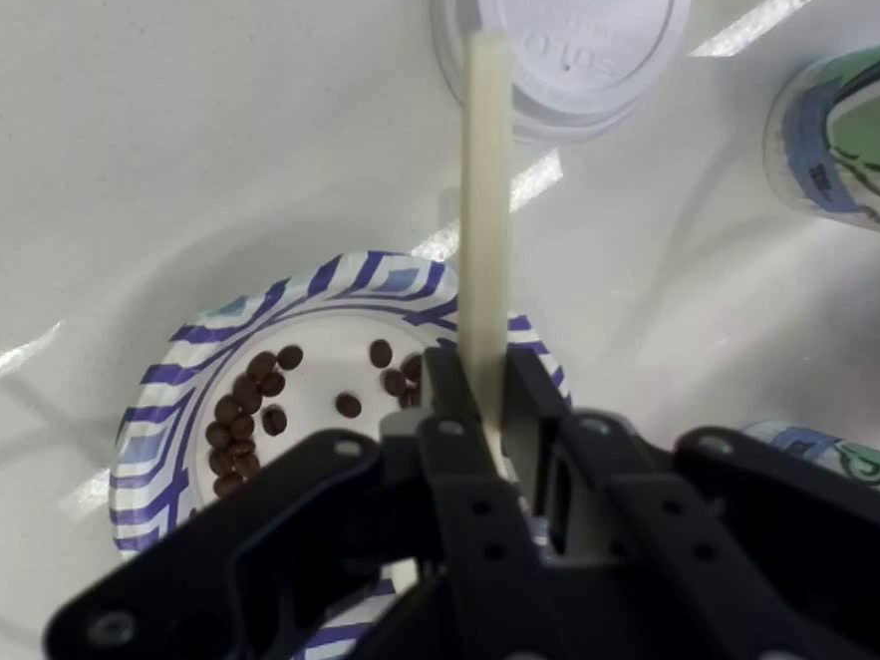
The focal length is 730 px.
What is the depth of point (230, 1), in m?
0.22
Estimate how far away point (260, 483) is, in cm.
11.0
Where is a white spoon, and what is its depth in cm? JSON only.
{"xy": [485, 191], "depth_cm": 15.6}
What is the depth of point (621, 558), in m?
0.10
